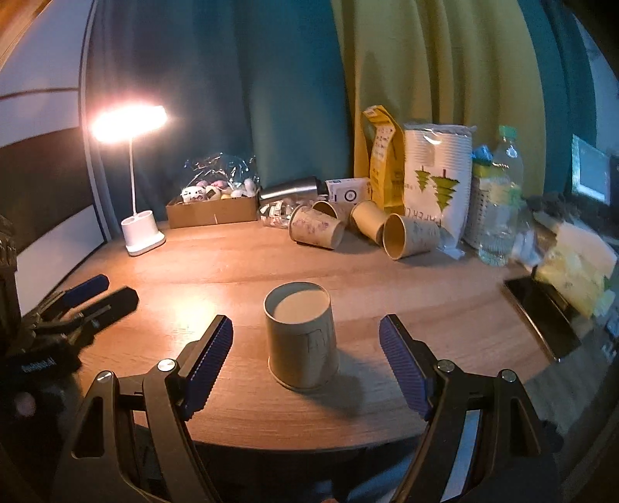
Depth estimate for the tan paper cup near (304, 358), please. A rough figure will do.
180 mm
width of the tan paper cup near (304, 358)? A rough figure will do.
55 mm
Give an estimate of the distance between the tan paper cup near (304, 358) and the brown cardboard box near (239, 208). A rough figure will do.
473 mm
